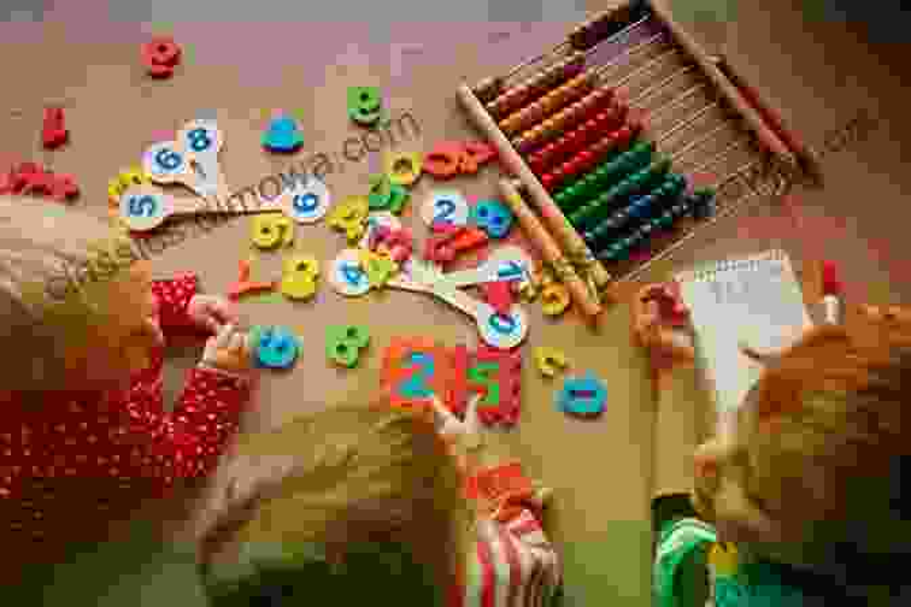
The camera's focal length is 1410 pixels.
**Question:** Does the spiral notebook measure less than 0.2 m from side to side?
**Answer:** Yes.

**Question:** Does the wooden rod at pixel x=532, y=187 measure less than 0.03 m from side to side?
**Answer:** Yes.

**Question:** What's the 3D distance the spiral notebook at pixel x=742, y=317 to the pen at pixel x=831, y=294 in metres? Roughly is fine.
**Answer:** 0.1 m.

